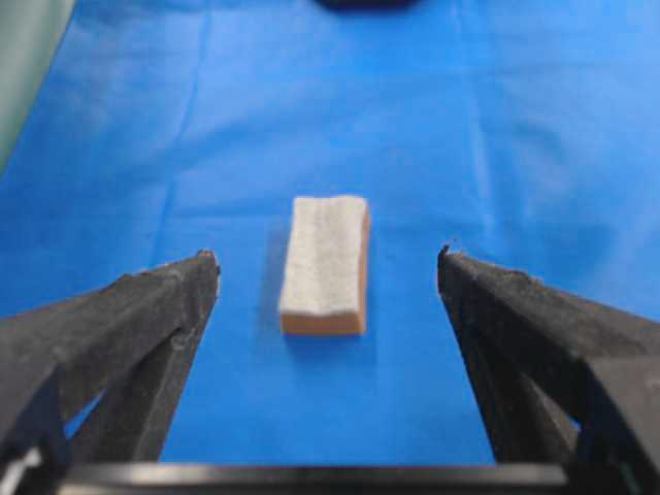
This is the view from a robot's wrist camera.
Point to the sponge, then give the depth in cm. (324, 264), 45.5 cm
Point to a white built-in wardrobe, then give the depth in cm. White built-in wardrobe not found
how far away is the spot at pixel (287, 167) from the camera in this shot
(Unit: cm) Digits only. 55.9
